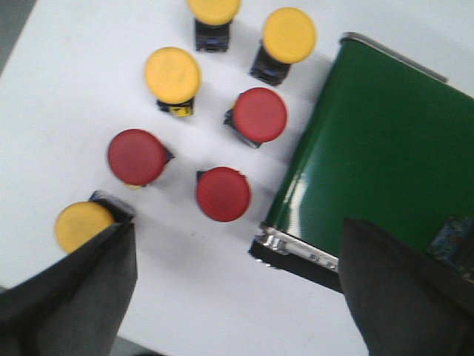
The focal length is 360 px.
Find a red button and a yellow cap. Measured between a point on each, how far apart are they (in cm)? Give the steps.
Red button: at (223, 189), depth ≈ 24.6 cm
Yellow cap: at (290, 33), depth ≈ 25.2 cm
Offset in the image plane ≈ 11.7 cm
Depth offset = 25.2 − 24.6 = 0.6 cm
Distance = √(offset in the image plane² + depth offset²) = √(11.7² + 0.6²) = 11.7 cm
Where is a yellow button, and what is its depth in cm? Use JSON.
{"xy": [83, 219], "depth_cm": 23.9}
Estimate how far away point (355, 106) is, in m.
0.262
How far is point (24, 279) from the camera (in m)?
0.306
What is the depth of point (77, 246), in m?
0.238
